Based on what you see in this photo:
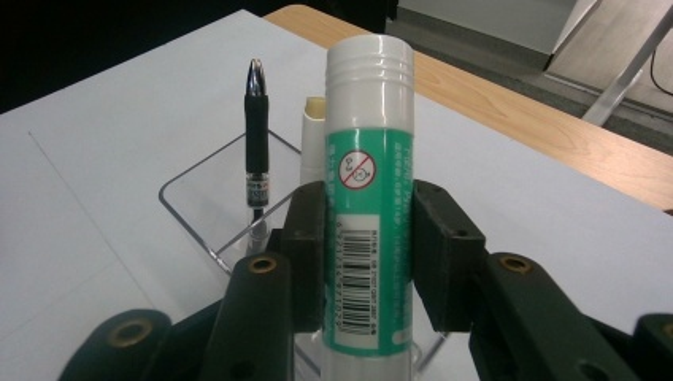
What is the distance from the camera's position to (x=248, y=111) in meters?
0.163

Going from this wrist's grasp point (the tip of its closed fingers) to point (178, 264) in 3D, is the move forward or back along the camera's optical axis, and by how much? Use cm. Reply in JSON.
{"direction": "forward", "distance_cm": 12.8}

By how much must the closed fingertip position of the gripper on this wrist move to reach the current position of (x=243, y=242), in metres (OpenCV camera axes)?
(-0.046, 0.012, 0.027)

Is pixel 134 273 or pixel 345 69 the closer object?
pixel 345 69

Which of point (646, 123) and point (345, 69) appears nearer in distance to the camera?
point (345, 69)

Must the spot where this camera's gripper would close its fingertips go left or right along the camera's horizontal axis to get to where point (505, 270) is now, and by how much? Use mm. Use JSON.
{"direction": "right", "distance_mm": 24}

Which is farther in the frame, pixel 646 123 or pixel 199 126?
pixel 646 123

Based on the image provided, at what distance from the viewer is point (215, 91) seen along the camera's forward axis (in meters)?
0.367

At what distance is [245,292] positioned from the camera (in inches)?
2.44

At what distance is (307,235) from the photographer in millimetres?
74

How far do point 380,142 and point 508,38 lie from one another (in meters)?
1.784

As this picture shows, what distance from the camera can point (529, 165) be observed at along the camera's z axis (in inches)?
11.41

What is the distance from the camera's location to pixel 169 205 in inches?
5.81

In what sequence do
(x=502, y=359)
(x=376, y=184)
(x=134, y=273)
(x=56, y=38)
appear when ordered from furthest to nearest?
1. (x=56, y=38)
2. (x=134, y=273)
3. (x=376, y=184)
4. (x=502, y=359)

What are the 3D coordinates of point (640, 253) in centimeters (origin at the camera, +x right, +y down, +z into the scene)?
(21.2, 4.3, 23.8)

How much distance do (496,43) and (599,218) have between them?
161.2cm

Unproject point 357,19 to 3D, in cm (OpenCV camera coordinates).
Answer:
(8.7, -65.0, 130.2)

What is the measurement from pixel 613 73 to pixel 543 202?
1.680 m

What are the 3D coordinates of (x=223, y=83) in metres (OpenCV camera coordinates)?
(-0.123, -0.118, 0.376)

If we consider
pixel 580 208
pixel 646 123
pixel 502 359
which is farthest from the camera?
pixel 646 123

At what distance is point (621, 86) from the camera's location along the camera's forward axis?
4.408 feet

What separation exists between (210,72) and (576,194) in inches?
14.93

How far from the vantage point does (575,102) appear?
1406mm

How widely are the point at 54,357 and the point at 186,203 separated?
14.1 cm

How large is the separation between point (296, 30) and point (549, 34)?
55.49 inches

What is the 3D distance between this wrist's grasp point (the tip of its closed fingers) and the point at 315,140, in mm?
38

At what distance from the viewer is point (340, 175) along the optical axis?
0.300 feet
